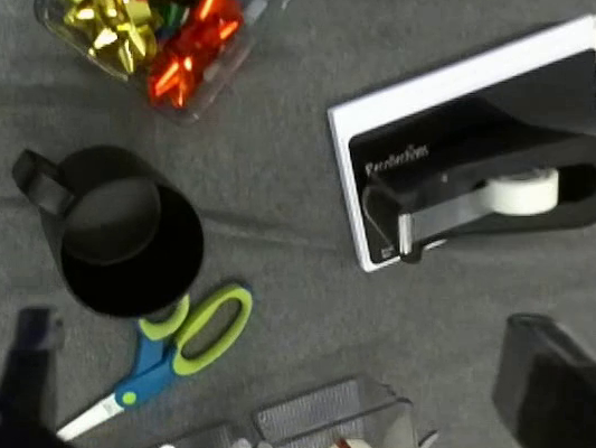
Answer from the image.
Q: Check which of the surface at [455, 370] and the surface at [235, 10] is farther from the camera.
A) the surface at [455, 370] B) the surface at [235, 10]
A: A
Q: Camera distance of the surface at [467, 337]?
A) 687 mm B) 1120 mm C) 1826 mm
A: A
Q: Is the surface at [544, 409] at less than 280 mm from the camera?
A) Yes B) No
A: A
Q: Which is closer: the surface at [148, 38], the surface at [480, 300]?
A) the surface at [480, 300] B) the surface at [148, 38]
A: B
